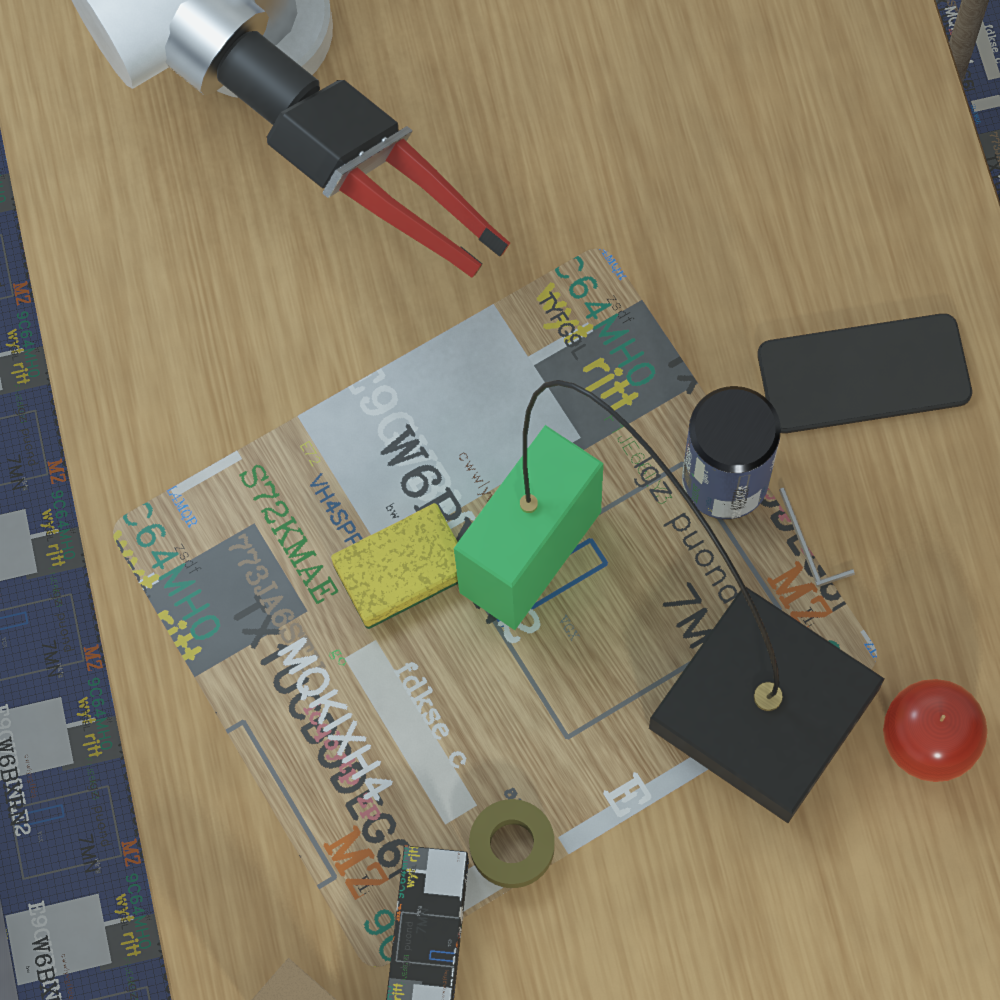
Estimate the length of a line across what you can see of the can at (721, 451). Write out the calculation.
Actual size ≈ 6.4 cm
Opposite edges: (686, 445), (774, 460)
Size in the image = √((774 − 686)² + (460 − 445)²) = 89 px
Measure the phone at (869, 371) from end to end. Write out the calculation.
Actual size ≈ 15.6 cm
Opposite edges: (764, 388), (964, 357)
Size in the image = √((964 − 764)² + (388 − 357)²) = 202 px
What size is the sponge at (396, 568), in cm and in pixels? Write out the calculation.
Actual size ≈ 9.0 cm
Opposite edges: (348, 593), (455, 538)
Size in the image = √((455 − 348)² + (593 − 538)²) = 120 px
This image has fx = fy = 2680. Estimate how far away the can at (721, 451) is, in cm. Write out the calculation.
Depth = focal length × actual size / size in the image = 2680 × 6.4 / 89 = 192.7 cm
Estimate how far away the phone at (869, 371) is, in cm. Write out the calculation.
Depth = focal length × actual size / size in the image = 2680 × 15.6 / 202 = 207.0 cm
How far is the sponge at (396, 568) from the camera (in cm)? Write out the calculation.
Depth = focal length × actual size / size in the image = 2680 × 9.0 / 120 = 201.0 cm
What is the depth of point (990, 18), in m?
3.165
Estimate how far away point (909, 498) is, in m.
2.030
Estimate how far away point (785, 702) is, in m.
1.943
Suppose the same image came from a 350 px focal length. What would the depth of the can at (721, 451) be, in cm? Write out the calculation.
Depth = focal length × actual size / size in the image = 350 × 6.4 / 89 = 25.2 cm
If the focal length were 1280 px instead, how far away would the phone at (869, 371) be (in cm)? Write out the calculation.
Depth = focal length × actual size / size in the image = 1280 × 15.6 / 202 = 98.9 cm
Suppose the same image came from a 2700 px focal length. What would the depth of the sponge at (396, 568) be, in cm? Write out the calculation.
Depth = focal length × actual size / size in the image = 2700 × 9.0 / 120 = 202.5 cm
